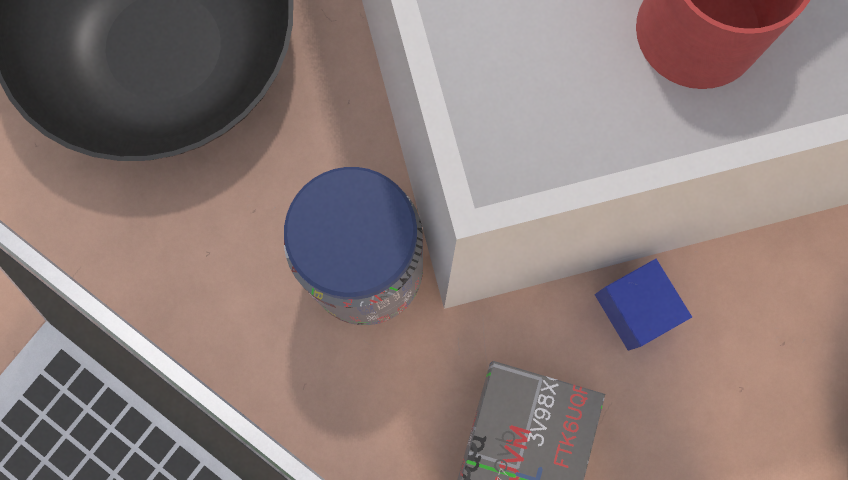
- I'd like the distance from the camera to the spot at pixel 713,26. Measure in inches. No need to be exact.
- 19 in.
- Report the depth value at the jar @ 355,244. Measure in inches. No need to be exact.
- 17 in.
- Check whether the distance from the camera to the spot at pixel 467,35 exceeds 30 in. Return a boolean.
- False
- The block @ 643,305 is it farther from camera than the spot at pixel 365,235? Return a boolean.
- True
- What's the range from the camera to the spot at pixel 401,95, in inches? No need to be exact.
- 17 in.
- I want to know how far the spot at pixel 177,139 is from the camera. Measure in inches. No need to be exact.
- 21 in.
